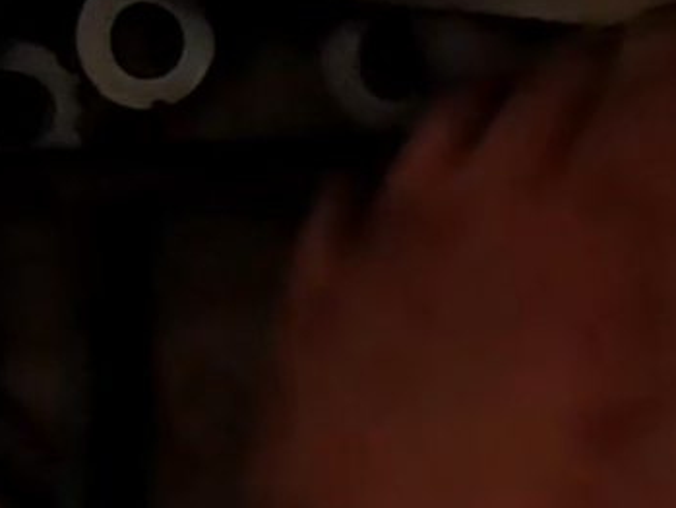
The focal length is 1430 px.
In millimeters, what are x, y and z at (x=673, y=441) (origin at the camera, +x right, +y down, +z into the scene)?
(42, 23, 186)

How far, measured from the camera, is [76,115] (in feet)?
0.916

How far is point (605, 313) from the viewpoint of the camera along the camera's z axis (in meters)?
0.188

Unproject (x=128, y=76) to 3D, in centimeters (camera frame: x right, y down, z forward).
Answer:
(-4.1, -3.5, 27.9)

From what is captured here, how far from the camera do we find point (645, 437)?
18.4cm

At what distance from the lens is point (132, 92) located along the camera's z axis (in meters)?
0.279

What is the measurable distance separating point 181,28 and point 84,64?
0.83 inches

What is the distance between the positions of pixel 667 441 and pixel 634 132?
4.4 centimetres

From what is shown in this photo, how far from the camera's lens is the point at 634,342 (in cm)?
18.8

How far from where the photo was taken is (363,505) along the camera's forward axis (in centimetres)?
19.5

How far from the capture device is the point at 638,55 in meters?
0.218

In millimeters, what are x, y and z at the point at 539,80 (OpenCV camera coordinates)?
(32, -28, 228)

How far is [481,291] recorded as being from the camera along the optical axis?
0.656 feet

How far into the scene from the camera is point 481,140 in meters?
0.226
